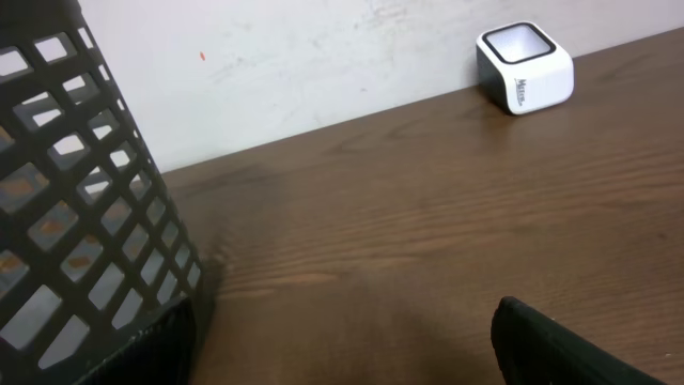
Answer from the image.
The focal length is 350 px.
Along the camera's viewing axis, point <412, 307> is 27 centimetres out.
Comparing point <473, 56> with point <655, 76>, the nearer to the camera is point <655, 76>.
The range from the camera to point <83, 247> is 18 centimetres.
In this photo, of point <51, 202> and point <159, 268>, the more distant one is point <159, 268>.
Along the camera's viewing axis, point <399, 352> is 24 centimetres out.
